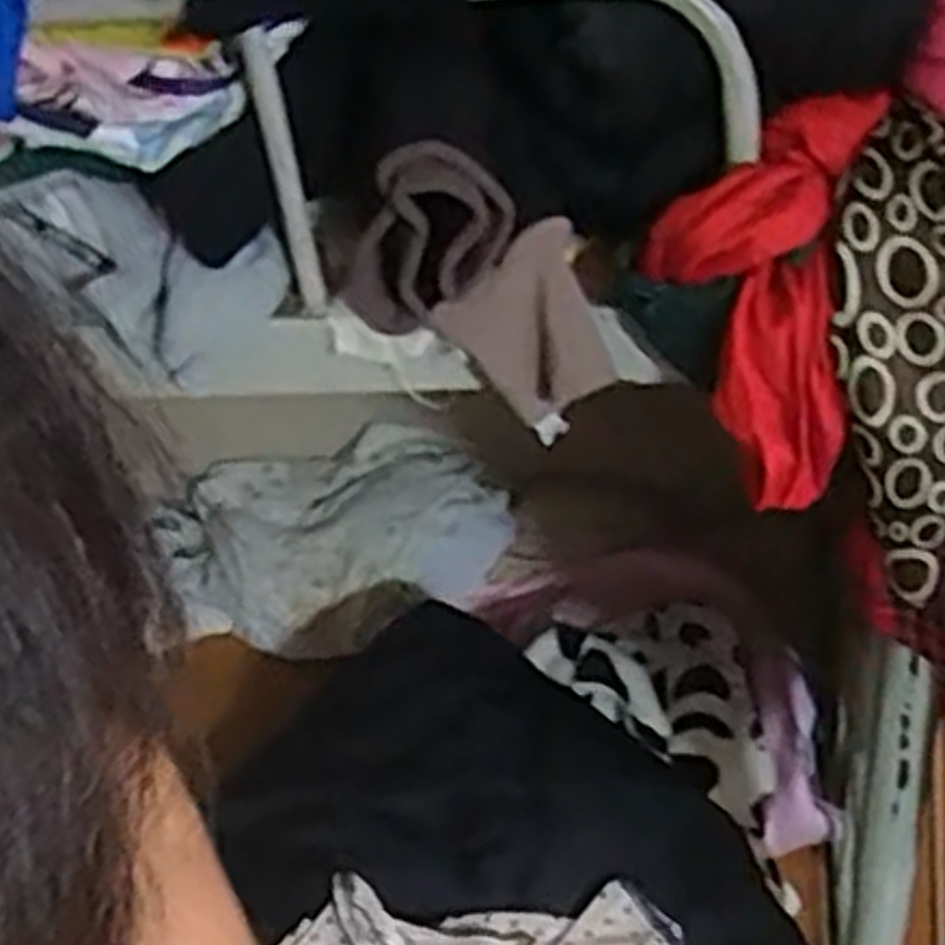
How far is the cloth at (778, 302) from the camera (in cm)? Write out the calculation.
Endpoints: (818, 97), (765, 511)
True size ~ 21.6 cm
Size in the image = sqrt((818 - 765)**2 + (511 - 97)**2) = 417 px
Focal length ~ 1300 px
Distance from the camera = focal length * true size / size in the image = 1300 * 21.6 / 417 = 67.3 cm
